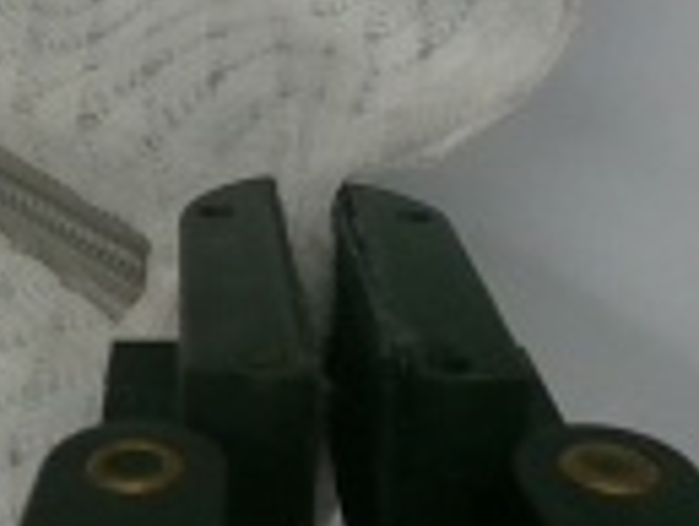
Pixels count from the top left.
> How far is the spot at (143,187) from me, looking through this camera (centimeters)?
12.5 cm
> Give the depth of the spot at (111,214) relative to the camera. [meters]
0.127 m
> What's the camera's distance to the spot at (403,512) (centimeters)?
7.6 cm
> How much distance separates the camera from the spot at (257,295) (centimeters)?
8.4 cm
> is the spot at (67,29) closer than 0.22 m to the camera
yes
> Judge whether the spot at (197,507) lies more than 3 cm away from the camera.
yes
